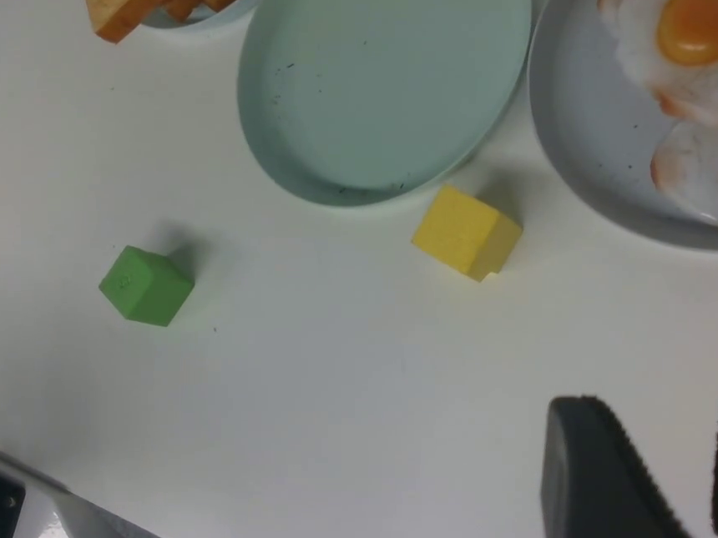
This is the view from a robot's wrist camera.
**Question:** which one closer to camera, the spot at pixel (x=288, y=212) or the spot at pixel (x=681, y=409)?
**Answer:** the spot at pixel (x=681, y=409)

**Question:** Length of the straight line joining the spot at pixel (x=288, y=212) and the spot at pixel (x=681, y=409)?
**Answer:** about 9 inches

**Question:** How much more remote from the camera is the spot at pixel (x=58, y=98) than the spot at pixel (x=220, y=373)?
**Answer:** about 5 inches

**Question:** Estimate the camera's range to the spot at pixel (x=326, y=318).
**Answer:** about 17 inches

